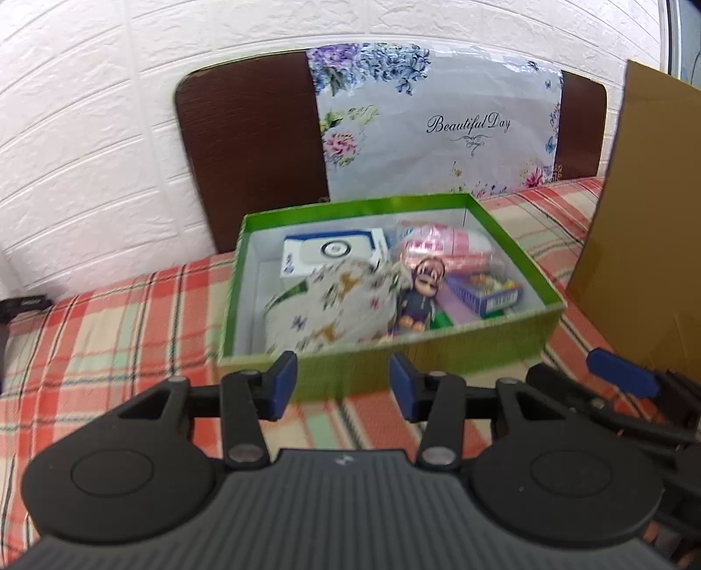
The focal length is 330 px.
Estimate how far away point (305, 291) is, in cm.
27.4
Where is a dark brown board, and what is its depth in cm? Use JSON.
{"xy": [250, 145], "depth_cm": 36.2}
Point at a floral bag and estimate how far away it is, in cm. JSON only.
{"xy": [438, 127], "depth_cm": 42.0}
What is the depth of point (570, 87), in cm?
43.3
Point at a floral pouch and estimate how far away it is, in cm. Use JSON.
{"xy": [338, 303], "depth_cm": 25.0}
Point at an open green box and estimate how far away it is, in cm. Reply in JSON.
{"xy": [351, 373], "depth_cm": 22.5}
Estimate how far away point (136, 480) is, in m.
0.045
